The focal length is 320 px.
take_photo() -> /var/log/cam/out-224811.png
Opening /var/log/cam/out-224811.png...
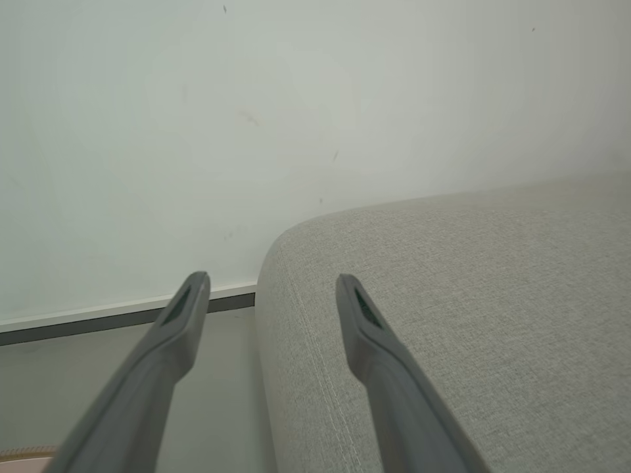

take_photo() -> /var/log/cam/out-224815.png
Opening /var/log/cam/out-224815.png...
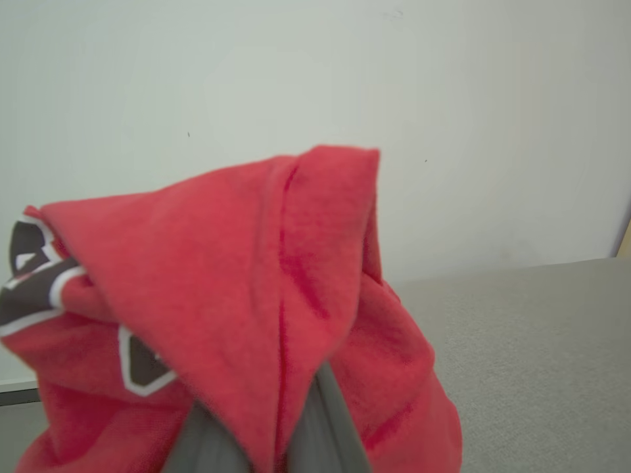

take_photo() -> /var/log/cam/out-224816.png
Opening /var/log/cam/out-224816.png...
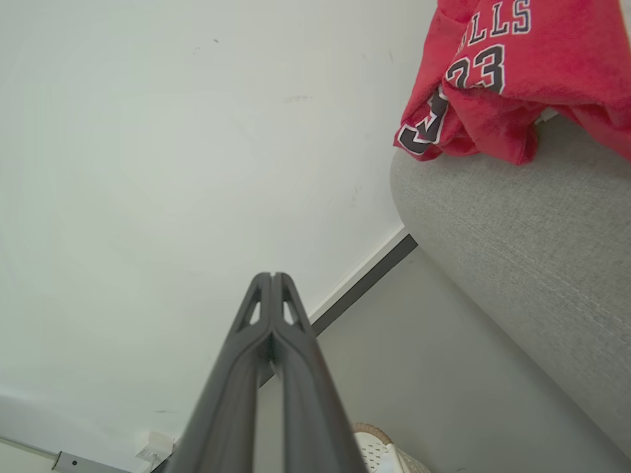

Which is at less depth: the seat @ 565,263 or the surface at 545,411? seat @ 565,263
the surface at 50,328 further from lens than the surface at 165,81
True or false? True
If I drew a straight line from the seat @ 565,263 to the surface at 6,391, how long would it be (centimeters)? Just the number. 122.7
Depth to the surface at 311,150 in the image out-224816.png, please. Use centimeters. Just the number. 64.0
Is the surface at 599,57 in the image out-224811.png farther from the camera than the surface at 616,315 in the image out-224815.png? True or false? True
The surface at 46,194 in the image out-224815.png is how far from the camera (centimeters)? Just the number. 54.3
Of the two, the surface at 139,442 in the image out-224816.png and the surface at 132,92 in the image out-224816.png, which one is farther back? surface at 139,442 in the image out-224816.png
